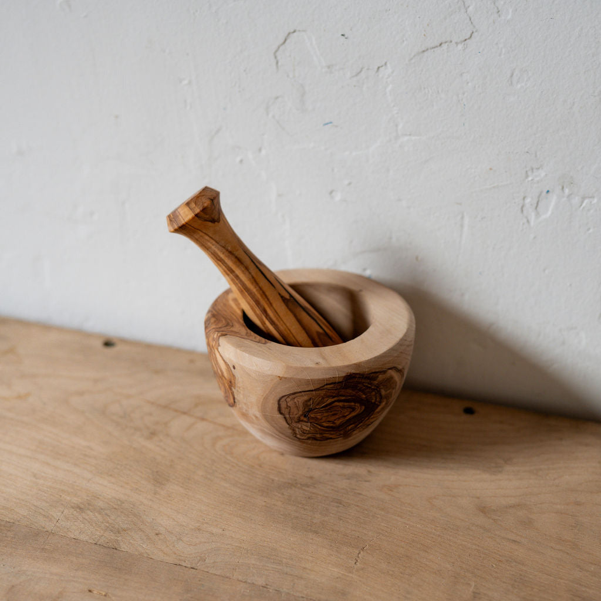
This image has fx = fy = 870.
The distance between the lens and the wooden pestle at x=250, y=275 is 49.9 cm.
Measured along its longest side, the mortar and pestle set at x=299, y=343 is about 16.6 cm.
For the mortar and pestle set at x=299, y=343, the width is 10.6 cm.
